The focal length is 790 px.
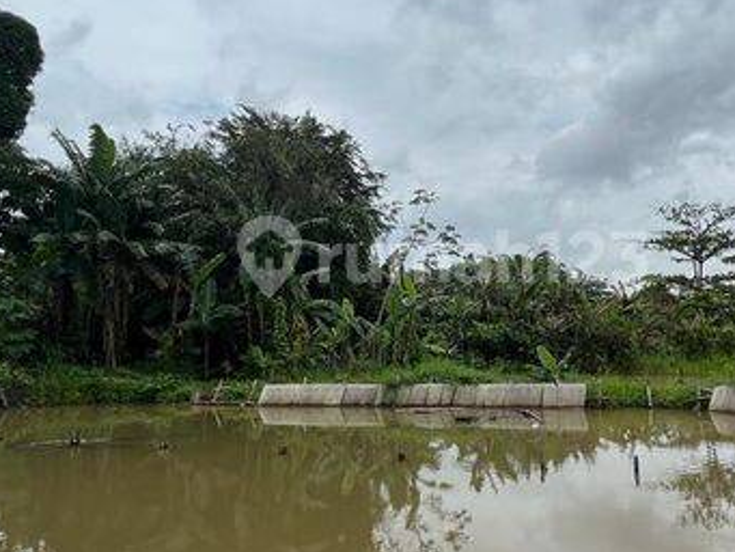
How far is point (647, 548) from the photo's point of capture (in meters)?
6.46

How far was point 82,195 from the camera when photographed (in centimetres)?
1800

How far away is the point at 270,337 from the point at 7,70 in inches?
429

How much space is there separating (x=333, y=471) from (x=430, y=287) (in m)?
11.7

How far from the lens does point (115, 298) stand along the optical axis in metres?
18.8

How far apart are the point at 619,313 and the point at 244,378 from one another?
370 inches

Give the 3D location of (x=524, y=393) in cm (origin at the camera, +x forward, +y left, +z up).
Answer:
(1563, -318, -235)

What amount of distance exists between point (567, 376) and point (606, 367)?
2.07 metres

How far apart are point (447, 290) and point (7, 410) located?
1087 cm

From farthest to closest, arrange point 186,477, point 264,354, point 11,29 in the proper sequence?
point 11,29 > point 264,354 > point 186,477

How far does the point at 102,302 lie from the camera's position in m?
18.9

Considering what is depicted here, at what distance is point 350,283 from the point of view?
20723 millimetres

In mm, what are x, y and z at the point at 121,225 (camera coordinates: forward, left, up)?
(18224, 5424, 1143)

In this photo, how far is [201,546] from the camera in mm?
7048

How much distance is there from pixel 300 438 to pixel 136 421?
3694 mm

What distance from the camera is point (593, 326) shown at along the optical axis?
1879 centimetres

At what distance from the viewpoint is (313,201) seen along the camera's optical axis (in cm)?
1960

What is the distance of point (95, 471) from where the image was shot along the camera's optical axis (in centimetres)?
1022

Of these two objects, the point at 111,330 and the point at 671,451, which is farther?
the point at 111,330

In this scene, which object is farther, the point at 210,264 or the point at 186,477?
the point at 210,264

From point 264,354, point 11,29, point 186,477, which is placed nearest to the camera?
point 186,477

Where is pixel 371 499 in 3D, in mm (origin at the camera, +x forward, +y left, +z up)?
(8587, -70, -2397)

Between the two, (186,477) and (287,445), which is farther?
(287,445)
